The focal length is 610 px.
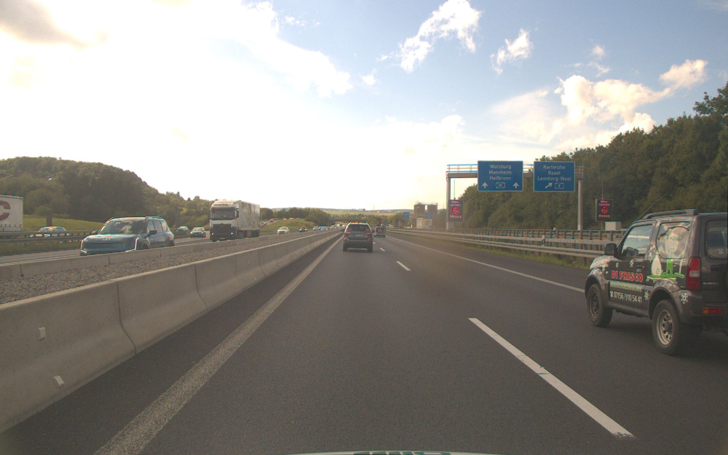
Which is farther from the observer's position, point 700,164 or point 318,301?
point 700,164

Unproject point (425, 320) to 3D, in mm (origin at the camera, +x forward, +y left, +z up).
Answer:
(10071, -917, -1521)

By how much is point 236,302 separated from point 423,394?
7.16 meters

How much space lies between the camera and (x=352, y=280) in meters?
17.5

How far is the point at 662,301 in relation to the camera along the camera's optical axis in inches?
310

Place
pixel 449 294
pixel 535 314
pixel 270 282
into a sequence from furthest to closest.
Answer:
pixel 270 282 > pixel 449 294 > pixel 535 314

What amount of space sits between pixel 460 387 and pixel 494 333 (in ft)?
10.5

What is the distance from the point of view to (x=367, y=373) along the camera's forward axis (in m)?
6.40

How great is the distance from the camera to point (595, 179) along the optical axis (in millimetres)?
75007

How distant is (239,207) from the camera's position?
60.5 metres

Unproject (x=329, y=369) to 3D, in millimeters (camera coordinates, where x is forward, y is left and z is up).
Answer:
(6666, 443, -1517)

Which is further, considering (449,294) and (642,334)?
(449,294)

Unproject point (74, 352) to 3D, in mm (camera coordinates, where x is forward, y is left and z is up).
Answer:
(5490, 2652, -1095)

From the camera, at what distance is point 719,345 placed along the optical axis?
6.73 meters

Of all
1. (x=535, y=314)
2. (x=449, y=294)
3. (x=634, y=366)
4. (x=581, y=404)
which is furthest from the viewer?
(x=449, y=294)

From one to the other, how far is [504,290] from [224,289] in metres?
7.07

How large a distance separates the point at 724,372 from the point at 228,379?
5185 millimetres

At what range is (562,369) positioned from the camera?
22.0ft

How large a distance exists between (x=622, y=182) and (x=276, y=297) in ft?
225

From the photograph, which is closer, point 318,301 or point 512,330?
point 512,330

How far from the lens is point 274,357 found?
7.15 metres

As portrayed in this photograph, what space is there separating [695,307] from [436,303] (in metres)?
5.95

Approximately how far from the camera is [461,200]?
69670 millimetres
